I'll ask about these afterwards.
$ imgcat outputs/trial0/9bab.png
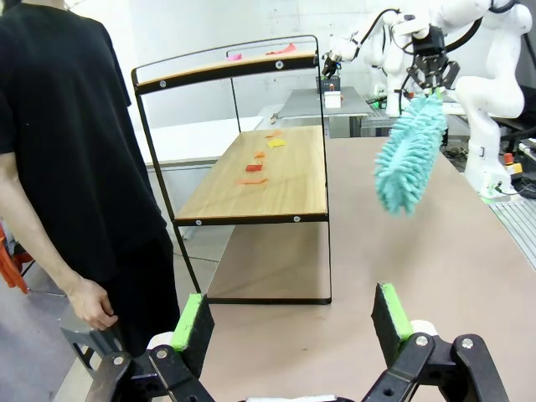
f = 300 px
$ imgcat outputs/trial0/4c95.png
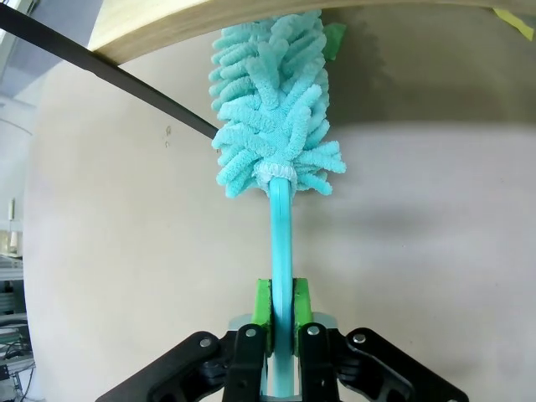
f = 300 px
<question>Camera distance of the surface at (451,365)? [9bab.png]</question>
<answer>About 77 mm from the camera.</answer>
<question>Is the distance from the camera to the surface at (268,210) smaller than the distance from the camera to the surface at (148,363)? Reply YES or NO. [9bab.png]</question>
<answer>NO</answer>
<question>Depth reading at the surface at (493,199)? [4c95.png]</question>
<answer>Looks like 176 mm.</answer>
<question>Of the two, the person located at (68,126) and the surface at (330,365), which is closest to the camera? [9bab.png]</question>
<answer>The nearer one is the surface at (330,365).</answer>
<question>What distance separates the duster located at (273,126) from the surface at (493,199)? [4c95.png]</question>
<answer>~171 mm</answer>
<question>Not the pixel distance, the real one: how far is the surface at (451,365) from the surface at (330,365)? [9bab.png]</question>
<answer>Looks like 303 mm.</answer>
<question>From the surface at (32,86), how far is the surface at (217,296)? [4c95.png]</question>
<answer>Estimated: 2956 mm.</answer>
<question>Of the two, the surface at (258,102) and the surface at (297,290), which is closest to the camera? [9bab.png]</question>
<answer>The surface at (297,290) is nearer.</answer>
